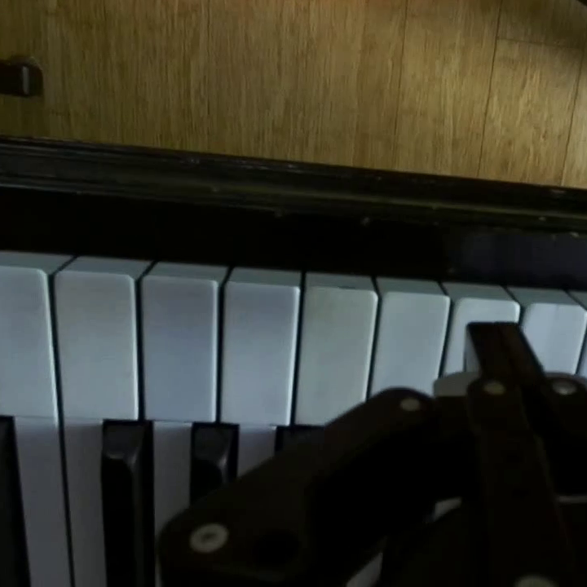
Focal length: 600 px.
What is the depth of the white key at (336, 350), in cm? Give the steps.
Actual size ~ 2.2 cm
Edges: (300, 347), (371, 353)
Apparent size = sqrt((371 - 300)**2 + (353 - 347)**2) = 71 px
Distance from the camera = focal length * actual size / apparent size = 600 * 2.2 / 71 = 18.6 cm
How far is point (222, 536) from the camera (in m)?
0.09
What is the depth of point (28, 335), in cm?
17.2
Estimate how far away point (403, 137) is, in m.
0.87
